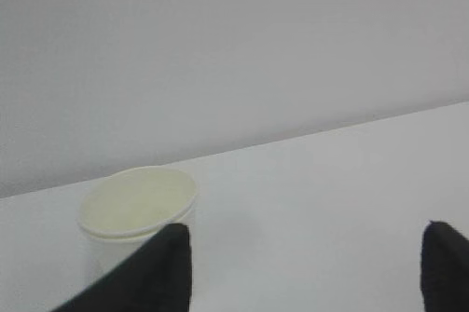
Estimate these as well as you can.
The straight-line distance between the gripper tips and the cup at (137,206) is 8.6 in.
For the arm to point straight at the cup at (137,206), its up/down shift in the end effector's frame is 3.2 in down.
